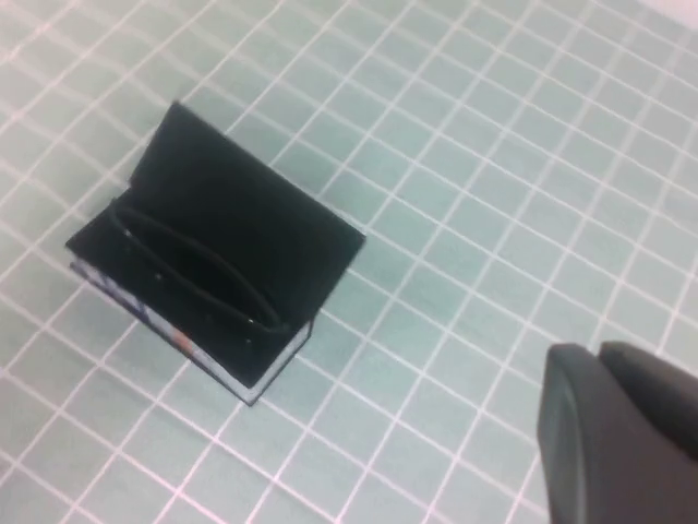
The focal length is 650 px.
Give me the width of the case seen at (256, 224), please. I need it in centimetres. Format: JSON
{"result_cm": 16.4}

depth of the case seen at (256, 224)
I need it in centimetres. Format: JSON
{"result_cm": 44.2}

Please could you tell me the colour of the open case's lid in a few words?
Black

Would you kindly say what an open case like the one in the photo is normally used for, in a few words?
Holding small items

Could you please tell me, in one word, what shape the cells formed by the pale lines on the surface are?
Square

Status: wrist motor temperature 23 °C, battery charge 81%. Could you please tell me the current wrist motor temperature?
The wrist motor temperature is 23 °C.

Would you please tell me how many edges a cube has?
A cube has twelve edges.

